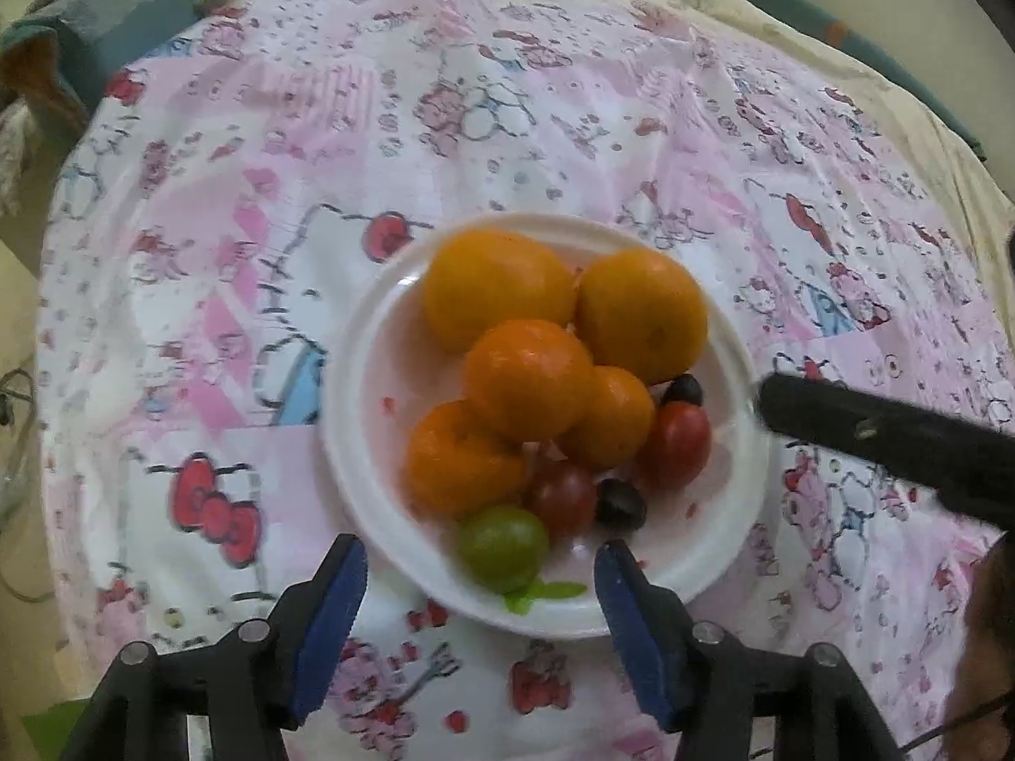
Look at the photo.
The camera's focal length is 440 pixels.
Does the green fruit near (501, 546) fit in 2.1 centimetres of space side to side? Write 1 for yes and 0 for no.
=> 0
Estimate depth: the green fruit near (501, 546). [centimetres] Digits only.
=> 14.4
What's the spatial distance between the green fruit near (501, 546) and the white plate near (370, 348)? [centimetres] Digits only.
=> 9.8
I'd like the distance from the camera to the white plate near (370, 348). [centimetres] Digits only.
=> 18.0
